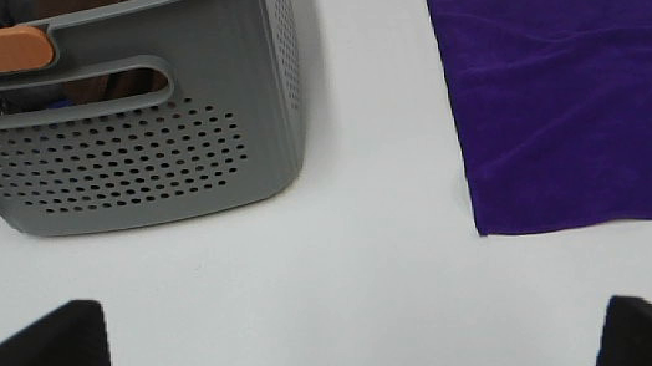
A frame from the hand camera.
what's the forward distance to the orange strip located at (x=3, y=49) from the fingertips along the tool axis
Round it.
It's 9 in.
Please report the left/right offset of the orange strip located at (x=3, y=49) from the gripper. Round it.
7 in to the left, roughly.
